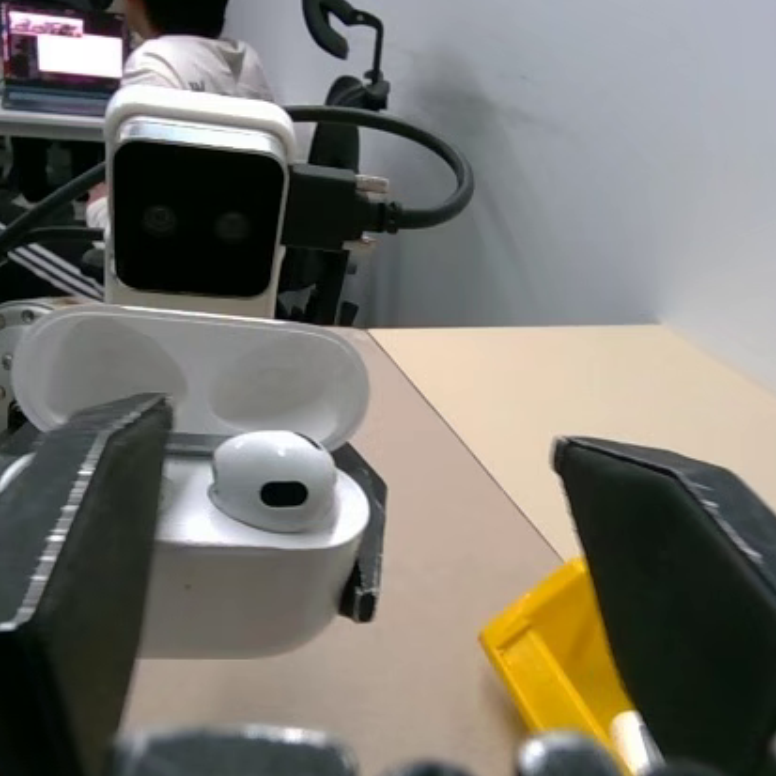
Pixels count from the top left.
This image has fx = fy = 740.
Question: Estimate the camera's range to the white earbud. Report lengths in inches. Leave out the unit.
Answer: 4.9

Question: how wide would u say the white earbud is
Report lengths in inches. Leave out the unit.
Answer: 0.8

